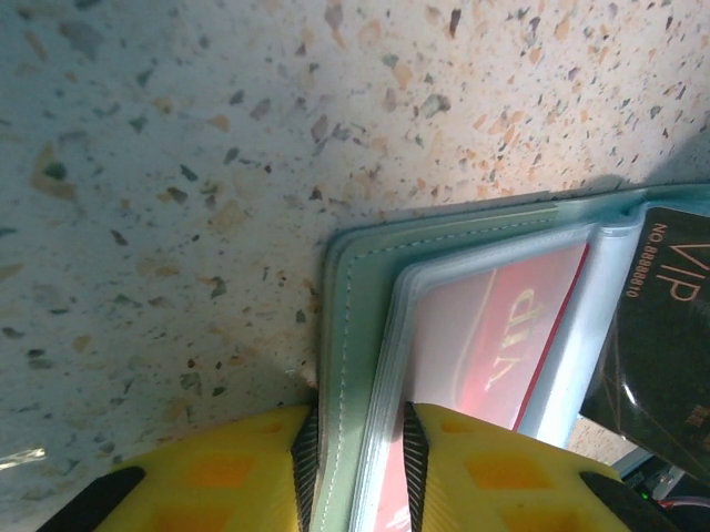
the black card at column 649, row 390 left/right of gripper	right
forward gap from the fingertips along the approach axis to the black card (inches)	0.9
